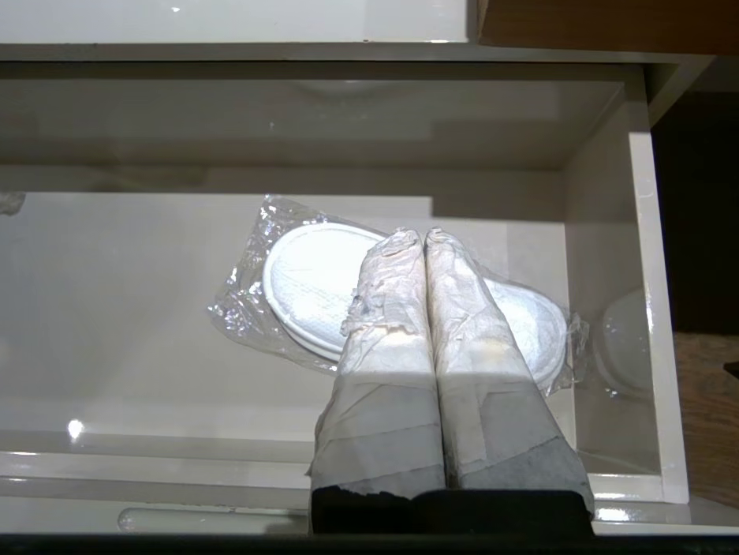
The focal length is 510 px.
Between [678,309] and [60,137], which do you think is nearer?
[60,137]

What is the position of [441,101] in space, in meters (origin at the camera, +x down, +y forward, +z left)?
(-0.134, 0.385, -0.055)

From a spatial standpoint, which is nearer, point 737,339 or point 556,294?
point 556,294

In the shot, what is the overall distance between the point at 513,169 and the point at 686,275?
1.836ft

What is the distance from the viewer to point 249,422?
0.465 m

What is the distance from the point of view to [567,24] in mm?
294

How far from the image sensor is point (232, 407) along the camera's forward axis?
470 mm

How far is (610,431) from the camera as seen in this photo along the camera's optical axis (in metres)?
0.383

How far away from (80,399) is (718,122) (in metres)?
1.131

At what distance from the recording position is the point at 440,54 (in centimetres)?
33.4

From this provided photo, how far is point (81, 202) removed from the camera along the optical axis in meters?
0.530

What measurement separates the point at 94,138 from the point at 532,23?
39.7 cm

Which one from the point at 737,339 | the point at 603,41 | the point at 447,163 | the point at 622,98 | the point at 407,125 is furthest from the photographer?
the point at 737,339

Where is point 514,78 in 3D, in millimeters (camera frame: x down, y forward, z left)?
(-139, 353, -102)

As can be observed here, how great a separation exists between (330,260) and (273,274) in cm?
5.5

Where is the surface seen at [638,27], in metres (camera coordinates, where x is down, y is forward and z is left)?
(-0.146, 0.290, -0.157)

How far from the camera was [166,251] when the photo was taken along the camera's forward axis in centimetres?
51.2

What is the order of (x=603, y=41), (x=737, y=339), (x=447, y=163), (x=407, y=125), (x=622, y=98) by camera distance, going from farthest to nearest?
(x=737, y=339) > (x=447, y=163) > (x=407, y=125) > (x=622, y=98) > (x=603, y=41)

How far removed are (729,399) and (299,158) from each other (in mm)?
805

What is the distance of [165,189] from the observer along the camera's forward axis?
0.530 metres

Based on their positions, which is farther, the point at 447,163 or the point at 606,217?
the point at 447,163

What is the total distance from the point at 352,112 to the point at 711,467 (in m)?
0.813

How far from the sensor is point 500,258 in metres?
0.497
